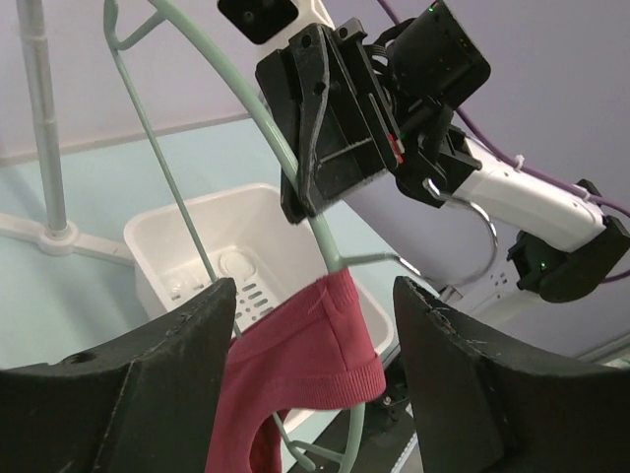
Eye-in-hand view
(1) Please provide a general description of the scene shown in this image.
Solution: A red fabric item hangs from a pale green hanger-like frame, which another robotic arm with a black gripper is holding. Behind it, a white plastic basket with holes in its base rests on a light-coloured surface. Two dark gripper fingers are visible in the foreground.
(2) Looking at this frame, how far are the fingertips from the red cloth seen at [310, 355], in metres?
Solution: around 0.077 m
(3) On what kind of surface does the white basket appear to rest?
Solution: A pale, light blue-grey surface.
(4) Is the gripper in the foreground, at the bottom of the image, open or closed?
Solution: It is open.
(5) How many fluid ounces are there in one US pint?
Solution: There are 16 US fluid ounces in one US pint.
